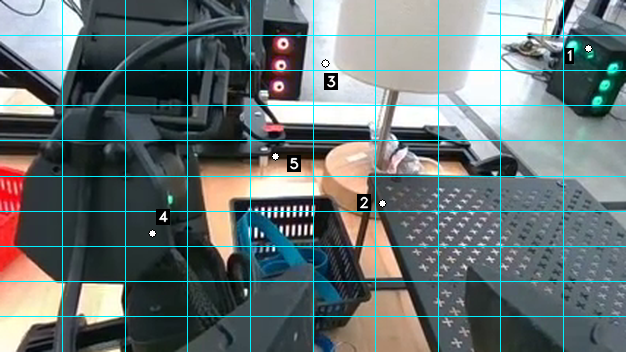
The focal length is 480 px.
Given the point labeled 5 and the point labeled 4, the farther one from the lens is the point labeled 5.
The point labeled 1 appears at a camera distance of 320.0 centimeters.
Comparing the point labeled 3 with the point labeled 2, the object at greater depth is the point labeled 3.
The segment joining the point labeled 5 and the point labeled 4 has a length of 46.9 centimeters.
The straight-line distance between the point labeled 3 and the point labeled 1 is 183.6 centimeters.
